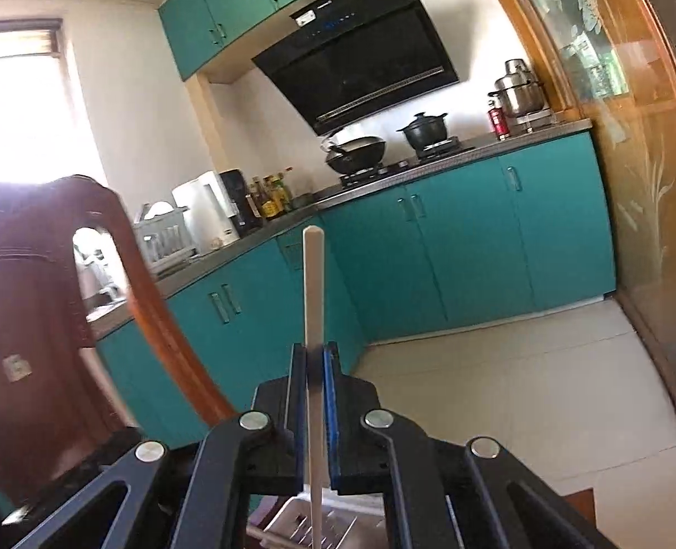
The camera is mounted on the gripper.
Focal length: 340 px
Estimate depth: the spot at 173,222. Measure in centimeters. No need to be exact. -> 94 centimeters
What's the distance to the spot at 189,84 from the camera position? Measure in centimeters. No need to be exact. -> 167 centimeters
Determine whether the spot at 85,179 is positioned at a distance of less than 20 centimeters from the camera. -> No
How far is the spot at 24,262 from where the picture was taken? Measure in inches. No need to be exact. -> 10 inches
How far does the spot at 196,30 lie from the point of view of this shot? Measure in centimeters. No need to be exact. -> 149 centimeters
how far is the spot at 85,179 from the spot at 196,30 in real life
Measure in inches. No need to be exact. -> 72 inches
